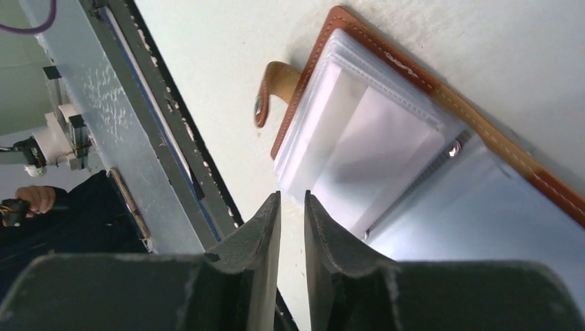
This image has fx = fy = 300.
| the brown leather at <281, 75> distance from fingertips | 6.5 cm |
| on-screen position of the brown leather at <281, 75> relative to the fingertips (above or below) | above |
